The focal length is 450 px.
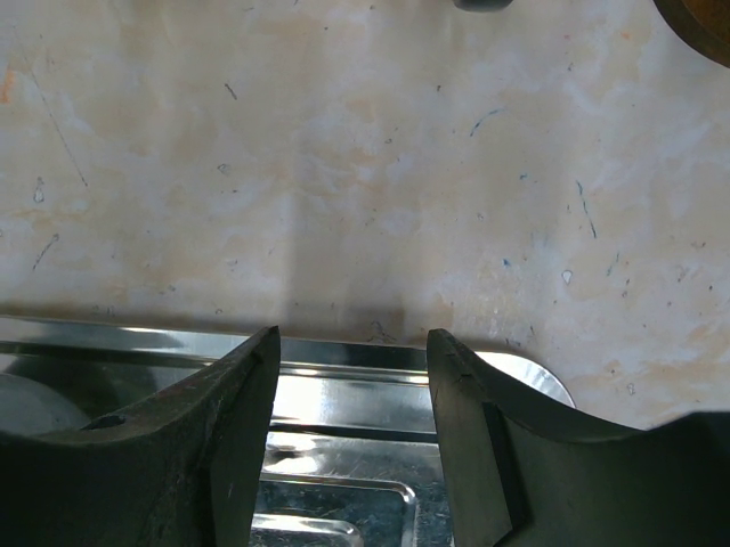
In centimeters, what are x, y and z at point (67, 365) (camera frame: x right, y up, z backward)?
(-12.7, -3.8, -18.9)

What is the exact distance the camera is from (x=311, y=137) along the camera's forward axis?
18.0cm

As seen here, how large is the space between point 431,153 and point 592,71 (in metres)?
0.071

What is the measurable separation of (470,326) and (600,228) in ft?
0.218

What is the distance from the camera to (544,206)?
181mm

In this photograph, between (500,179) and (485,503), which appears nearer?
(485,503)

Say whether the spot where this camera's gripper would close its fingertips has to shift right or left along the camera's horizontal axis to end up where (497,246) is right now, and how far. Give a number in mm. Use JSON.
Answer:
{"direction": "right", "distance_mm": 58}

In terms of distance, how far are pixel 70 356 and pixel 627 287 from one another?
23.6 centimetres

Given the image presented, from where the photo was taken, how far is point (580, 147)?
179mm

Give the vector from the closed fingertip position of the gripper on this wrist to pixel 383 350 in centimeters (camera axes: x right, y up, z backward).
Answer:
(1.1, -0.9, -2.8)

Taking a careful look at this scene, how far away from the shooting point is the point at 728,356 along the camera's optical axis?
7.33 inches

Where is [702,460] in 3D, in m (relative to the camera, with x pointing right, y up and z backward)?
(0.028, -0.015, -0.036)

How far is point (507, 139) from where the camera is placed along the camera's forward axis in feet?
0.587

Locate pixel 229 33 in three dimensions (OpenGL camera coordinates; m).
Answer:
(-0.054, 0.097, -0.176)

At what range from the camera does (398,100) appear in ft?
0.584

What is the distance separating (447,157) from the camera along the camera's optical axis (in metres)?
0.180

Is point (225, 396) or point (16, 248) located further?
point (16, 248)

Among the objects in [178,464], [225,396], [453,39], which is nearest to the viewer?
[178,464]

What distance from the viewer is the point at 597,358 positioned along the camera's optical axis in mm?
187

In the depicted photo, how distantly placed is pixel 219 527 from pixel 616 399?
0.559 ft

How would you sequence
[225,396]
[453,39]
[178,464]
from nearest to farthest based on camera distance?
[178,464] → [225,396] → [453,39]

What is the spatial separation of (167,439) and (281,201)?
13.2 cm

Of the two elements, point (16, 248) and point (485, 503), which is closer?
point (485, 503)

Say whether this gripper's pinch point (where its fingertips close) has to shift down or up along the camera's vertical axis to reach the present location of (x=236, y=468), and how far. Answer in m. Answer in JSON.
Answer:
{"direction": "down", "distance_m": 0.022}

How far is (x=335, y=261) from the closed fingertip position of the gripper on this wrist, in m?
0.045

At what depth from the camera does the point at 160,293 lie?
18.7 centimetres

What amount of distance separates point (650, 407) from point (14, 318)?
0.881 ft
